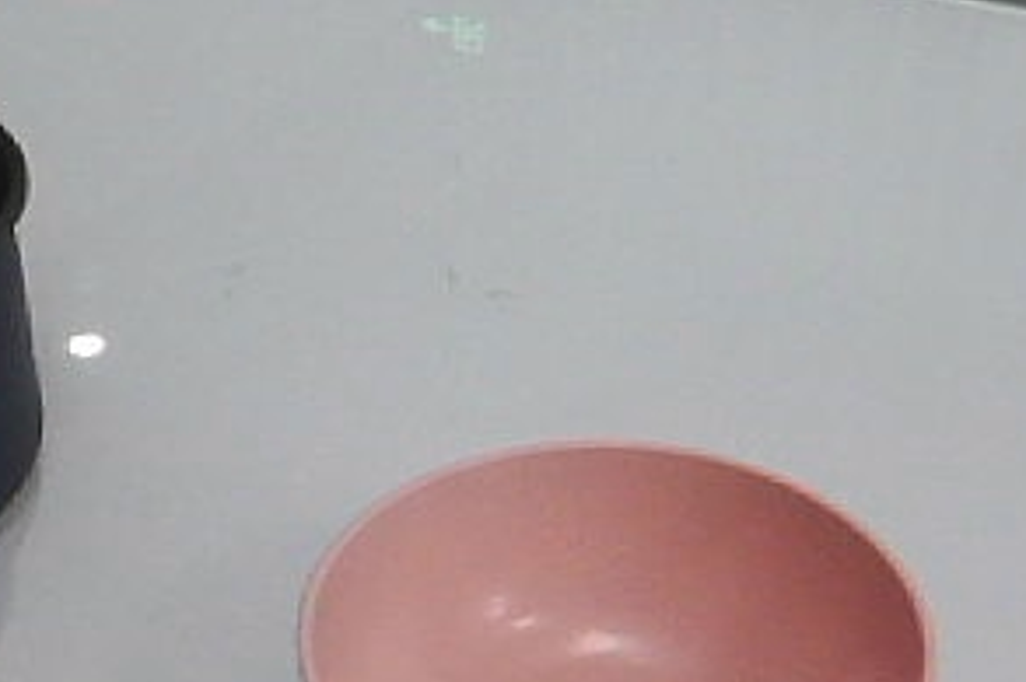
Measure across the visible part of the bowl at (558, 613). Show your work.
True size: about 13.0 cm
Edges: (302, 661), (929, 661)
Size in the image = 929 - 302 = 627 px
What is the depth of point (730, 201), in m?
0.67
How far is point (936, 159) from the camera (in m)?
0.71
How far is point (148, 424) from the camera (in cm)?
51.0
